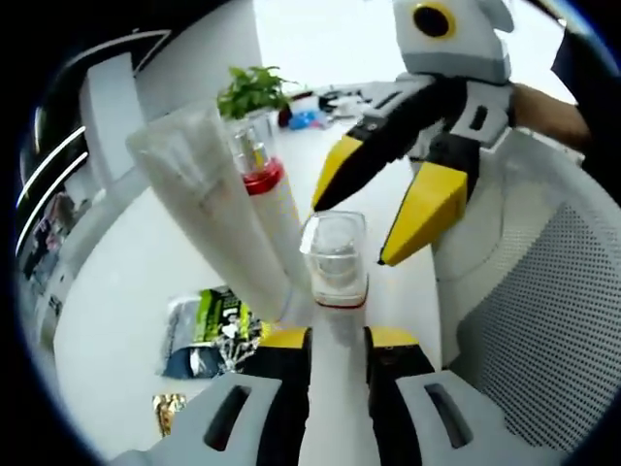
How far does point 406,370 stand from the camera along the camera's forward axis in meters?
0.064

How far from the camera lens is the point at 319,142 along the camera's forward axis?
0.574 meters

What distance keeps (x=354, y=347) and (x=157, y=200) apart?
0.757 meters

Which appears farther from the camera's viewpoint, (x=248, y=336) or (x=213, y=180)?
(x=248, y=336)

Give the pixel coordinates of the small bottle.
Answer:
[336,267]

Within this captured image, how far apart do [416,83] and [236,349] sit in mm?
264

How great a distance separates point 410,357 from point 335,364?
100 millimetres

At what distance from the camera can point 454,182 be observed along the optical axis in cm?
6.7

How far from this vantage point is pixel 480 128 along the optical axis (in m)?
0.068

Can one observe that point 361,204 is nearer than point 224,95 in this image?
Yes

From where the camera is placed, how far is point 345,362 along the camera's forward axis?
15.0cm

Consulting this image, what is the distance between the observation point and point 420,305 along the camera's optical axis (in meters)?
0.178

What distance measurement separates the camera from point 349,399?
0.413ft

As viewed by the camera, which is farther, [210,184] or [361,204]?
[361,204]

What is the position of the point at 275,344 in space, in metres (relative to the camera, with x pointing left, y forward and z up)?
(0.026, 0.083, -0.048)

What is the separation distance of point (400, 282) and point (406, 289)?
10 mm

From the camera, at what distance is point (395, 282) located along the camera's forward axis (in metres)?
0.201

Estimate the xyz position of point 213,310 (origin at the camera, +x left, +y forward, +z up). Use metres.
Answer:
(0.133, 0.197, -0.080)
